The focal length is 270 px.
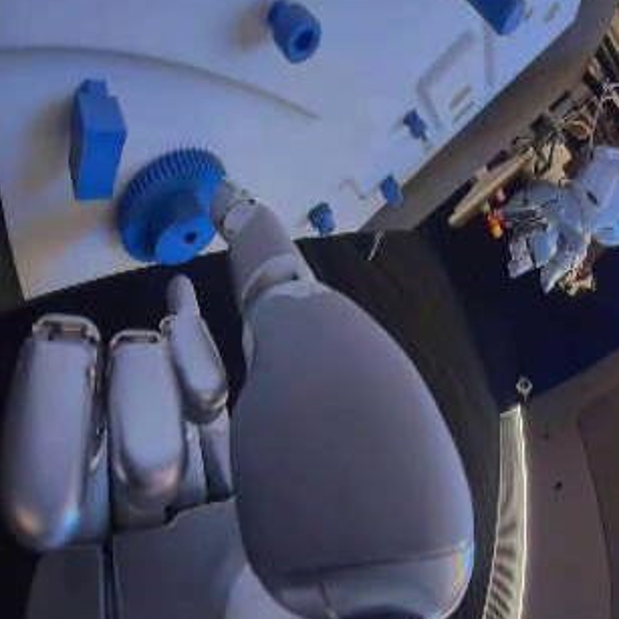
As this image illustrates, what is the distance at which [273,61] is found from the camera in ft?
0.284

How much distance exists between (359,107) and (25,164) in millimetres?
172

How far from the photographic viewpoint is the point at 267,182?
0.547 feet

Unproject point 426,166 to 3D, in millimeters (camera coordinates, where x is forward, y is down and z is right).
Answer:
(336, -152, 160)

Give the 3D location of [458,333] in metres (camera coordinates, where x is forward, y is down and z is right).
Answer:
(2.021, 0.129, 1.190)

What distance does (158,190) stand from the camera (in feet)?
0.324

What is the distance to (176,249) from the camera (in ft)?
0.394

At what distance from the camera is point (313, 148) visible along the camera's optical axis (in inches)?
6.56

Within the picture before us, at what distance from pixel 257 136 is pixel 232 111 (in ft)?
0.079

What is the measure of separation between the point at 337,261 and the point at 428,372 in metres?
0.662

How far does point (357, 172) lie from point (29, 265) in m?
0.245

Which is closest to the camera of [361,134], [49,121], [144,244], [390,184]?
[49,121]

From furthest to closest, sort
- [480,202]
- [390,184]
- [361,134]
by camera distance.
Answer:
1. [480,202]
2. [390,184]
3. [361,134]

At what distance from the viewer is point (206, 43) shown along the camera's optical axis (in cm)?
6.6

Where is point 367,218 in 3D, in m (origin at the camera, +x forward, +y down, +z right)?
(0.379, -0.102, 0.084)

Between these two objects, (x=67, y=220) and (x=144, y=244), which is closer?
(x=67, y=220)

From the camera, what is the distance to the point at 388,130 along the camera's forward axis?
0.662 feet

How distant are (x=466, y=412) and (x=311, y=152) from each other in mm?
1778

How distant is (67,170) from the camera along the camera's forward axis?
6.9 cm

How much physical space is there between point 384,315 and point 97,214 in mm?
1178

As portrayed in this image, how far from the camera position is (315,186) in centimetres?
21.2

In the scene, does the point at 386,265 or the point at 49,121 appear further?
the point at 386,265

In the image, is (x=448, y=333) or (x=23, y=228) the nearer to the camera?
(x=23, y=228)
